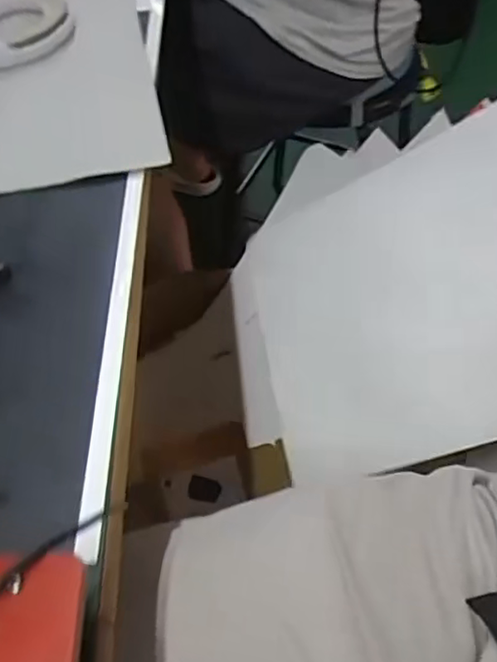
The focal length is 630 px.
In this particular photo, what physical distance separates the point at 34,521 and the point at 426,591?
8.89 inches

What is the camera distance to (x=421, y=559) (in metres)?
0.375

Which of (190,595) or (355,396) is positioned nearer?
(190,595)

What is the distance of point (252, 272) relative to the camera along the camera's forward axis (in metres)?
0.957

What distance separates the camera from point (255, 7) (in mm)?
847

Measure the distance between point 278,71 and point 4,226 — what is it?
594 mm

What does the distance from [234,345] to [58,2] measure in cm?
54.1

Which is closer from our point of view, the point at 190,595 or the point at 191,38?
the point at 190,595

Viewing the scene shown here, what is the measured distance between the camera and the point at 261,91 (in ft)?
2.967

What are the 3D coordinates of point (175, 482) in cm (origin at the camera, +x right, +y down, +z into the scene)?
(-11.6, 24.0, 98.6)

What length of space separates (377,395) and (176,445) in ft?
1.162

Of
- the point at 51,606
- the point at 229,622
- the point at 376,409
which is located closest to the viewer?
the point at 51,606

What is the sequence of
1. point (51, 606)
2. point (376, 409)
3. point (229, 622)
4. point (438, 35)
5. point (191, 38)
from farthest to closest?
point (438, 35)
point (191, 38)
point (376, 409)
point (229, 622)
point (51, 606)

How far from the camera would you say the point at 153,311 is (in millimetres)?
998

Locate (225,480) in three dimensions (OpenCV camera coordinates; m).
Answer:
(-0.036, 0.229, 0.955)

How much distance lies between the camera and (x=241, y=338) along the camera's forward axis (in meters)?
0.985

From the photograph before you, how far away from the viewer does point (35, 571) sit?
23.6cm

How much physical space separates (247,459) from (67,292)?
1.999ft

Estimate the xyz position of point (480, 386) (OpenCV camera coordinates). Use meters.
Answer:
(0.245, 0.059, 0.670)

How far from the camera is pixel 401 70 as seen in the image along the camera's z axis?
3.156 feet

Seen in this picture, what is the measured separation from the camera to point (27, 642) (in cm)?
22.4

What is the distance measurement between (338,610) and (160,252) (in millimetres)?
713

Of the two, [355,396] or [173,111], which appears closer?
[355,396]
